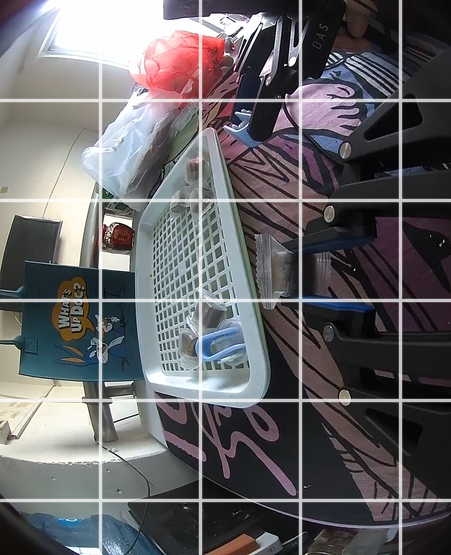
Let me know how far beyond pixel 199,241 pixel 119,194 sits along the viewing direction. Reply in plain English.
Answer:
About 222 millimeters.
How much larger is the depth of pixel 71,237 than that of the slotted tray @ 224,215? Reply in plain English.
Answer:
1155 millimeters behind.
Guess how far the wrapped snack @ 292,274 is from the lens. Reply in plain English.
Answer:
About 106 millimeters from the camera.
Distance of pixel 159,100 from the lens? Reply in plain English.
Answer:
It's 322 millimeters away.
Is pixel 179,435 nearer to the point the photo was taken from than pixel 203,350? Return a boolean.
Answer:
False
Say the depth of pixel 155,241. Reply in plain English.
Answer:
It's roughly 368 millimeters from the lens.
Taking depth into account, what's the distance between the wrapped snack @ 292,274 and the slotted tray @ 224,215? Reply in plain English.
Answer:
Looks like 91 millimeters.
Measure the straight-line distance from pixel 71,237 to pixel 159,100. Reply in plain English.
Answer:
My estimate is 1518 millimeters.
